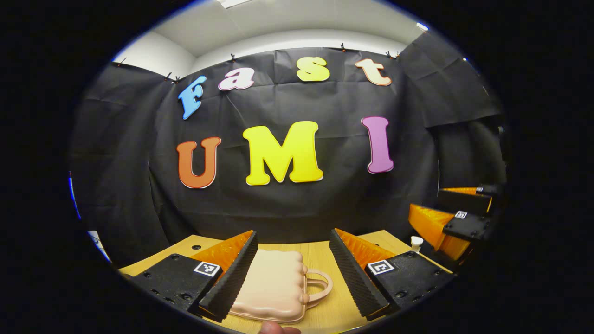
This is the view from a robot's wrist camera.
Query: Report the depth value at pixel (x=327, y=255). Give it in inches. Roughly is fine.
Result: approximately 19 inches
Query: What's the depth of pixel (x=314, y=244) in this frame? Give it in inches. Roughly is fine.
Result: approximately 23 inches
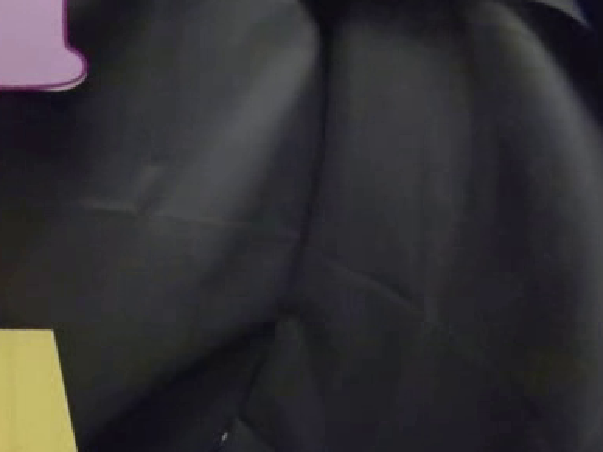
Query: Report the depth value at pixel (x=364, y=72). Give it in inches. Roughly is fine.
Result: approximately 31 inches
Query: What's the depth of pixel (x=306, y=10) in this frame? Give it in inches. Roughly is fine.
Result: approximately 33 inches
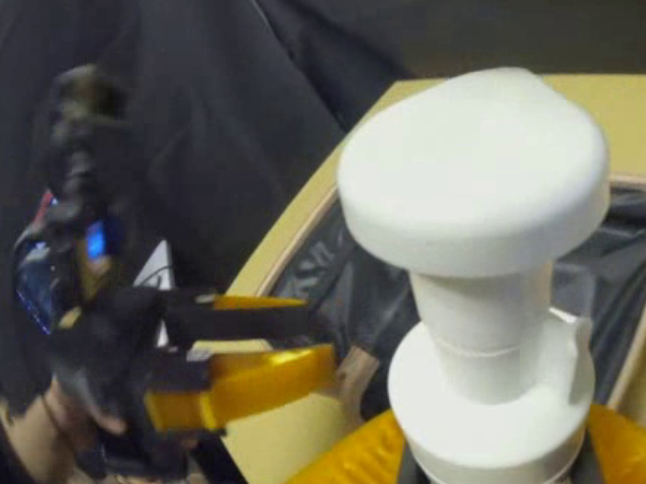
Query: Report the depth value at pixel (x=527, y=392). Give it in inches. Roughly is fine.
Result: approximately 3 inches
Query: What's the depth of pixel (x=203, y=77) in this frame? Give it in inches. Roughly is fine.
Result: approximately 33 inches
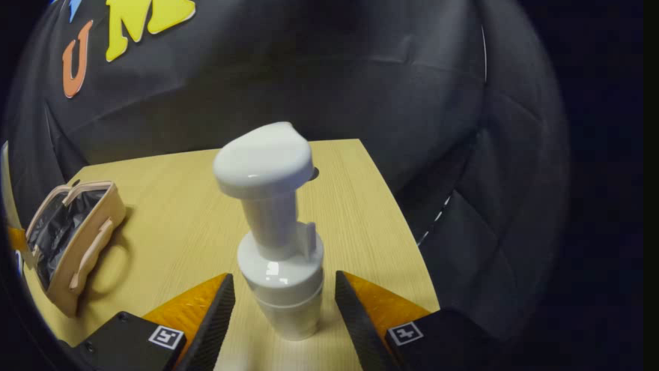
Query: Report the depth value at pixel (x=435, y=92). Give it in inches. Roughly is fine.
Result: approximately 23 inches
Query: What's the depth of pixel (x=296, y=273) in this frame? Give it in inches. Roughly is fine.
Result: approximately 5 inches
